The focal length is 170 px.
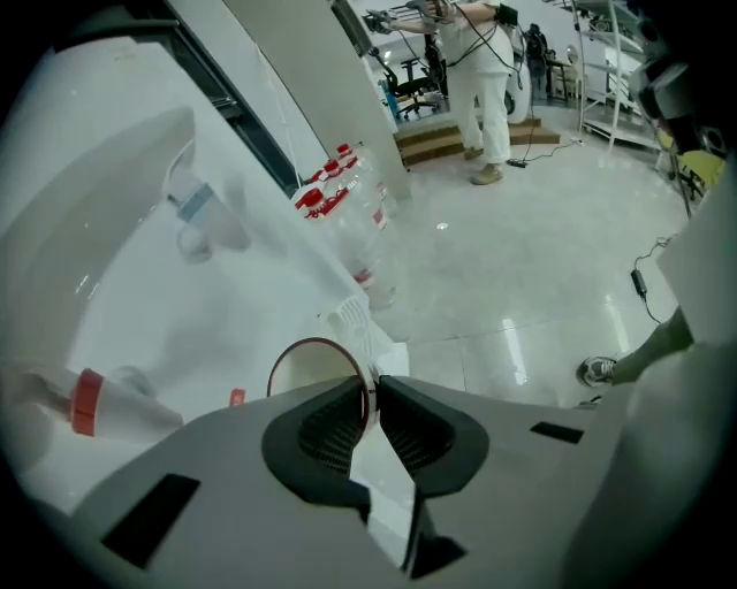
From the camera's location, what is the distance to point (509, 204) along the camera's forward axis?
832mm

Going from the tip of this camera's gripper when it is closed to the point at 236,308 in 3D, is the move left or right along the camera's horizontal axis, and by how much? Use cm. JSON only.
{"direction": "left", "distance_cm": 12.8}

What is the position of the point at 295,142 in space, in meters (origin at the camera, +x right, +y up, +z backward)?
(-0.494, 1.011, -0.891)

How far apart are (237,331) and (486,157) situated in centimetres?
165.7

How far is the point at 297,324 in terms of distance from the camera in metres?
0.199

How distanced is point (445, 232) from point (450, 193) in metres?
0.453

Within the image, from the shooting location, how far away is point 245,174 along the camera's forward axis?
123mm

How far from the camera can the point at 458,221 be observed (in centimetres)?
92.4

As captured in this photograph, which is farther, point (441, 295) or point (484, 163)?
point (484, 163)

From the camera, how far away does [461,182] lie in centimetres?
113.5

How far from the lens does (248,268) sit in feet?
0.488

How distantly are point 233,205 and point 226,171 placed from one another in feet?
0.108

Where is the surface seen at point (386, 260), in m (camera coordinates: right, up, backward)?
(0.072, 0.136, -0.721)

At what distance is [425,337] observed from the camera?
25.95 inches

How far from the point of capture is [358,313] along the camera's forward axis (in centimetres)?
29.9

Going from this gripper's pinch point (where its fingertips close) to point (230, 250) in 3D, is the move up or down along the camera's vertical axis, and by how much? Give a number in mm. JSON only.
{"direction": "up", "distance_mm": 92}

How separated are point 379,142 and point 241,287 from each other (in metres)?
1.266

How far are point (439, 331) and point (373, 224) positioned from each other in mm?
486

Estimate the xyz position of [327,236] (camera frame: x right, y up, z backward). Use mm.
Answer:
(-130, 177, -520)

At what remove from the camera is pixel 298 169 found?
1063 mm

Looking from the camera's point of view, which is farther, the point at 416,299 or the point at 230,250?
the point at 416,299

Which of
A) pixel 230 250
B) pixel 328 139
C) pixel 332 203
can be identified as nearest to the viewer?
pixel 230 250

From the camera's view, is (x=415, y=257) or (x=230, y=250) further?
(x=415, y=257)

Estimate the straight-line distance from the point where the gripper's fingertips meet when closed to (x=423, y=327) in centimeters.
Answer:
62.2

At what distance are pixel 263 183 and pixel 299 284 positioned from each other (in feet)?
0.401

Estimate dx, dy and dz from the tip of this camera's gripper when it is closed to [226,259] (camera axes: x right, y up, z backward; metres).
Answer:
(-0.136, 0.083, -0.018)

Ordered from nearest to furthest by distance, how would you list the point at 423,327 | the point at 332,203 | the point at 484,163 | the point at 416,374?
the point at 332,203 → the point at 416,374 → the point at 423,327 → the point at 484,163
